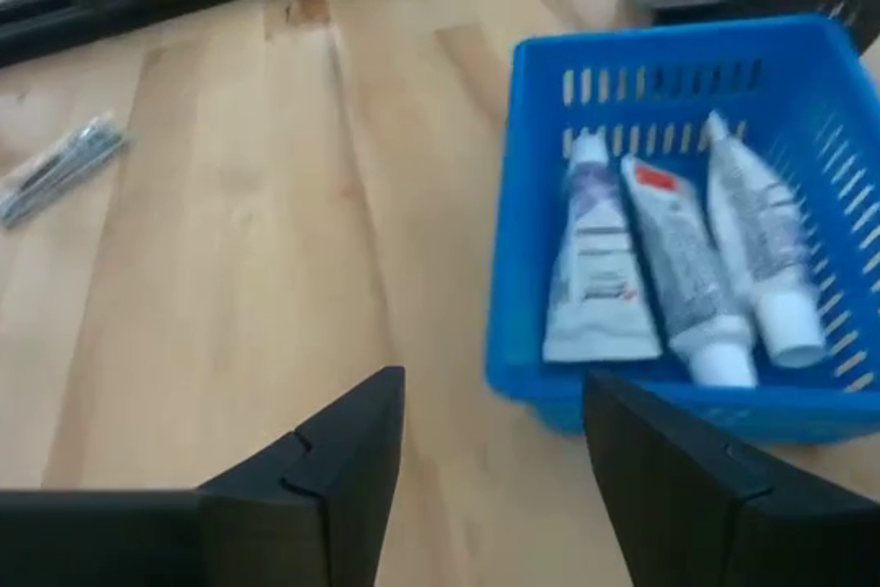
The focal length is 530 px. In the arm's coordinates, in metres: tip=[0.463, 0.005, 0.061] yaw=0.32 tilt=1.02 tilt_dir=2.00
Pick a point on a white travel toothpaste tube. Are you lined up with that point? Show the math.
White travel toothpaste tube: pixel (600, 328)
Going straight down, the gripper lands at: (527, 492)
Error right in the image ≈ 0.030 m
Error up in the image ≈ 0.049 m
Image right, in the arm's axes = (cos(yaw), sin(yaw)) = (cos(0.32), sin(0.32)) = (0.949, 0.315)
Image up, in the arm's axes = (-sin(yaw), cos(yaw)) = (-0.315, 0.949)
Move = error right * image right + error up * image up = 0.030 * (0.949, 0.315) + 0.049 * (-0.315, 0.949) = (0.013, 0.056) m
Target = tip + move = (0.463, 0.005) + (0.013, 0.056) = (0.476, 0.061) m
Length of the move = sqrt(0.013^2 + 0.056^2) = 0.057 m
Lined up (within 0.02 m)? 0.057 >= 0.02, so no
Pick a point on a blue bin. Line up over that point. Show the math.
Blue bin: pixel (633, 83)
Going straight down, the gripper lands at: (527, 492)
Error right in the image ≈ 0.057 m
Error up in the image ≈ 0.144 m
Image right, in the arm's axes = (cos(yaw), sin(yaw)) = (cos(0.32), sin(0.32)) = (0.949, 0.315)
Image up, in the arm's axes = (-sin(yaw), cos(yaw)) = (-0.315, 0.949)
Move = error right * image right + error up * image up = 0.057 * (0.949, 0.315) + 0.144 * (-0.315, 0.949) = (0.009, 0.155) m
Target = tip + move = (0.463, 0.005) + (0.009, 0.155) = (0.472, 0.160) m
Length of the move = sqrt(0.009^2 + 0.155^2) = 0.155 m
Already lined up (within 0.02 m)? 0.155 >= 0.02, so no
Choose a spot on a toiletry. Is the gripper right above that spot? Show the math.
Toiletry: pixel (706, 323)
Going straight down, the gripper lands at: (527, 492)
Error right in the image ≈ 0.061 m
Error up in the image ≈ 0.041 m
Image right, in the arm's axes = (cos(yaw), sin(yaw)) = (cos(0.32), sin(0.32)) = (0.949, 0.315)
Image up, in the arm's axes = (-sin(yaw), cos(yaw)) = (-0.315, 0.949)
Move = error right * image right + error up * image up = 0.061 * (0.949, 0.315) + 0.041 * (-0.315, 0.949) = (0.045, 0.058) m
Target = tip + move = (0.463, 0.005) + (0.045, 0.058) = (0.508, 0.063) m
Length of the move = sqrt(0.045^2 + 0.058^2) = 0.073 m
Lined up (within 0.02 m)? 0.073 >= 0.02, so no
